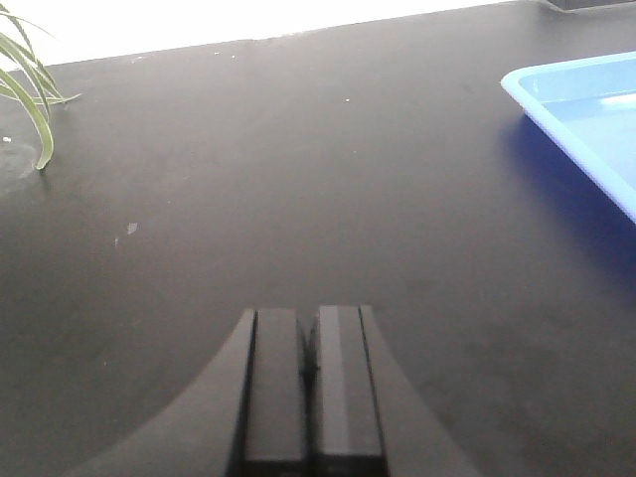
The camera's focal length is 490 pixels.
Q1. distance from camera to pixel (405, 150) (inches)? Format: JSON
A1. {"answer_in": 17.0}

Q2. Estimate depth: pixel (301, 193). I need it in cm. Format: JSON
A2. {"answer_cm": 40.0}

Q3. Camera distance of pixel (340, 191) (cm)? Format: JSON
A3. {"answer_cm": 39.4}

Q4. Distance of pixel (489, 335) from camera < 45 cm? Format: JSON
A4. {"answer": true}

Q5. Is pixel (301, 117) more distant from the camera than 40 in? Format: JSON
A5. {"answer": false}

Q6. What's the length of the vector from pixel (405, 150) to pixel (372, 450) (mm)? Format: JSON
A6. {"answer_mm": 380}

